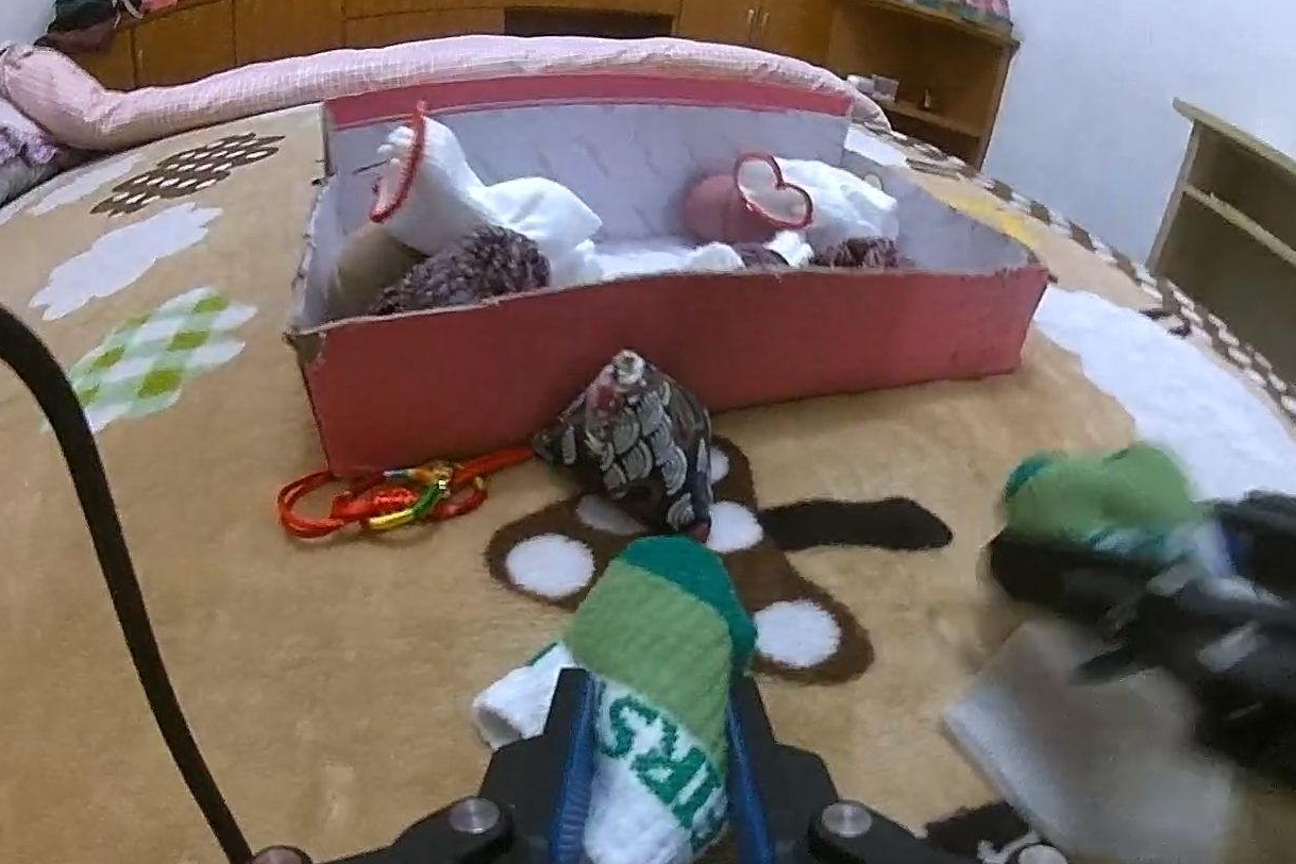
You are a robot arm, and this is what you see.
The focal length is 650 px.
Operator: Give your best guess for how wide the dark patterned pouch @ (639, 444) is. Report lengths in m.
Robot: about 0.043 m
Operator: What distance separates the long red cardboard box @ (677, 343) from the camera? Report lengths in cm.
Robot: about 17.6 cm
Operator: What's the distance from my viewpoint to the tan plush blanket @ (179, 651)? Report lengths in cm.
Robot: about 12.5 cm
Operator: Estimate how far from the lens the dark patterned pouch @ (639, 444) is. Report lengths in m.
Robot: about 0.154 m
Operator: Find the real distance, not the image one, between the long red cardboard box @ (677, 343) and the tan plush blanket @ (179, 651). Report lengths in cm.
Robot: about 15.5 cm
